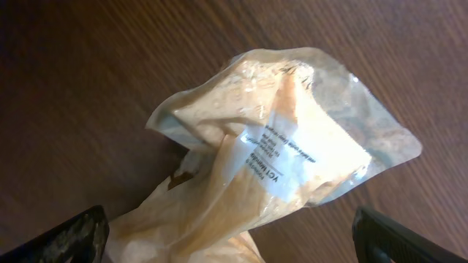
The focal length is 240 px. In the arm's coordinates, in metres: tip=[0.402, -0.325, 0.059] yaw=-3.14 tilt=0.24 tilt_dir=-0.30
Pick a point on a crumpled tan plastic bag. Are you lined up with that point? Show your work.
Crumpled tan plastic bag: pixel (278, 153)
Where the gripper would land: (242, 185)
Offset right in the image ≈ 0.015 m
Offset up in the image ≈ 0.018 m
Image right, in the arm's axes = (cos(yaw), sin(yaw)) = (cos(-3.14), sin(-3.14)) = (-1.000, -0.002)
Image up, in the arm's axes = (-sin(yaw), cos(yaw)) = (0.002, -1.000)
Move = offset right · image right + offset up · image up = 0.015 · (-1.000, -0.002) + 0.018 · (0.002, -1.000) = (-0.015, -0.018) m
New position = tip + move = (0.402, -0.325) + (-0.015, -0.018) = (0.387, -0.343) m
Distance to move = √((-0.015)² + (-0.018)²) = 0.023 m
Lined up (within 0.02 m)? 0.023 ≥ 0.02, so no
